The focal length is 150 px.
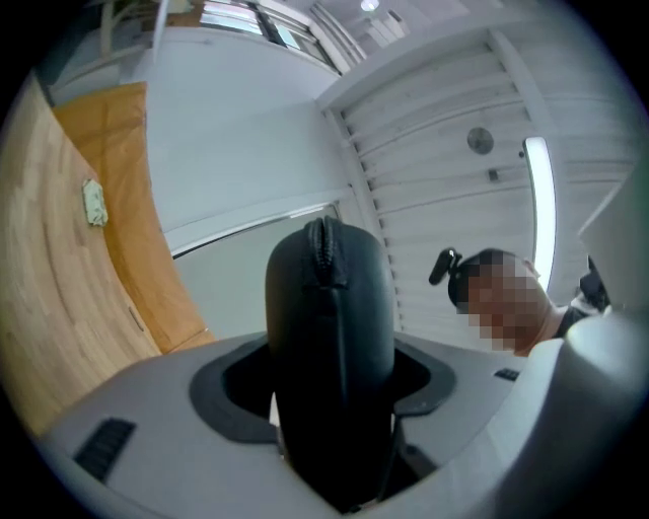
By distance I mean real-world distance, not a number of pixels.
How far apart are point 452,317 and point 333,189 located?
2.133 m

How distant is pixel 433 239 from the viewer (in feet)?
4.673

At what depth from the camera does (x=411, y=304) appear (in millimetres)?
1923

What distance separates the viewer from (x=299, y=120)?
3.690 ft

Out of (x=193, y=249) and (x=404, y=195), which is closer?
(x=193, y=249)

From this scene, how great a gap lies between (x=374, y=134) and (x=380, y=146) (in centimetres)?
15.5

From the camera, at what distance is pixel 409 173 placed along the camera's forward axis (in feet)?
4.287

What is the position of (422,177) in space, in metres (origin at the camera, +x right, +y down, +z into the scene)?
(0.954, -0.783, 1.243)

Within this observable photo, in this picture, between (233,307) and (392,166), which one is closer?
(233,307)

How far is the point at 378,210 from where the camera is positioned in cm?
170.7

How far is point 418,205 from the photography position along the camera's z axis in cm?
138.8

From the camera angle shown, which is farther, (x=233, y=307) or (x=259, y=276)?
(x=259, y=276)

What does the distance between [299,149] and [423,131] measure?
115.8cm

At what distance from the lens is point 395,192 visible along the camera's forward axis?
1483mm

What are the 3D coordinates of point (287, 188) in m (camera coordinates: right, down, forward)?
(-0.268, -0.506, 1.032)

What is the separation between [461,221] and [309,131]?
5.558ft

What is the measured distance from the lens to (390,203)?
1.575 m

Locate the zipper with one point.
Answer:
(325, 249)
